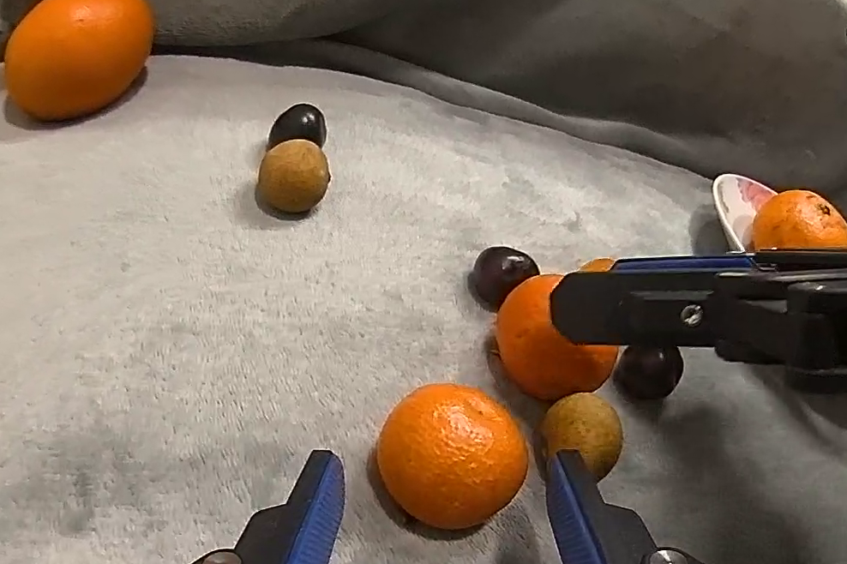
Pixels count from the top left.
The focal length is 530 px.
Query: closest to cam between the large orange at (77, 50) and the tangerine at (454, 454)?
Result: tangerine
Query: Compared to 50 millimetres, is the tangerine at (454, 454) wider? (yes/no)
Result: no
